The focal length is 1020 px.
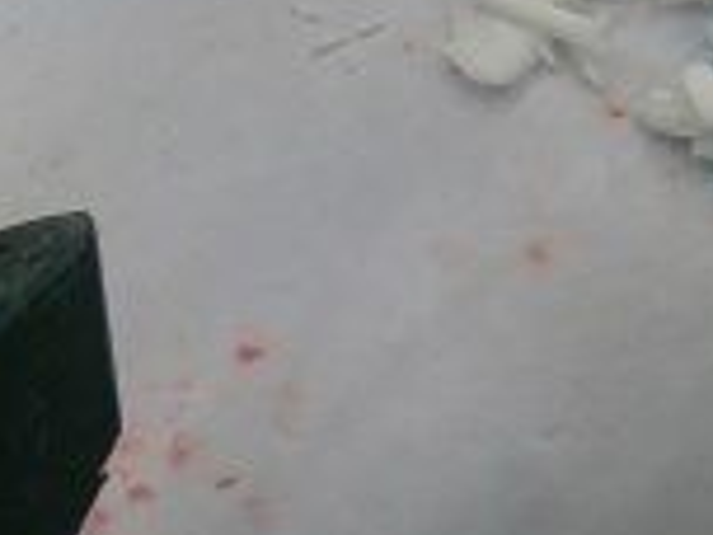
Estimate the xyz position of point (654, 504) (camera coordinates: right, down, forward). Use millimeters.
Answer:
(37, 30, 123)

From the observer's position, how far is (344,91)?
183 millimetres

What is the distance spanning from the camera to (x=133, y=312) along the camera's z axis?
167mm

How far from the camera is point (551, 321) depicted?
0.470 ft

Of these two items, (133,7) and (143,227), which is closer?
(143,227)

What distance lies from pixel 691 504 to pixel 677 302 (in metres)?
0.030

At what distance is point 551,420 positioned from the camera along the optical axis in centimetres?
13.4

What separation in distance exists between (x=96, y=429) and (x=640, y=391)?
7.0cm

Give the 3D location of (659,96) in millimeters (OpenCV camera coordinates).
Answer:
(48, -27, 160)

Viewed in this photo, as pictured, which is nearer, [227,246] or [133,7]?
[227,246]

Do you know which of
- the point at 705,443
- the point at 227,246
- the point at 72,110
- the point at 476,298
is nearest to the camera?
the point at 705,443

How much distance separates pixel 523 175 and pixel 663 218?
2.4cm

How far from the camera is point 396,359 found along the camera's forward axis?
0.147m

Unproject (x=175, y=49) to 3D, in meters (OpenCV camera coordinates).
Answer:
(-0.035, -0.042, 0.204)

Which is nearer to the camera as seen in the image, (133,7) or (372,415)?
(372,415)

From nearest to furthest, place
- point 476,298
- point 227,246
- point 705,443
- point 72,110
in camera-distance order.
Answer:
point 705,443, point 476,298, point 227,246, point 72,110

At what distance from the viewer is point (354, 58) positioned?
0.614 feet

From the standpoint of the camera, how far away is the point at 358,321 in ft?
0.501

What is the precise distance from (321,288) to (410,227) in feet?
0.056

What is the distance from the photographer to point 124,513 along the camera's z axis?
145 millimetres

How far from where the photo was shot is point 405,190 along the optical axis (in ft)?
0.541

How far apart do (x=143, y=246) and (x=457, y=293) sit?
57 millimetres

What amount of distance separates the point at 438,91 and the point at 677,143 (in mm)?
42
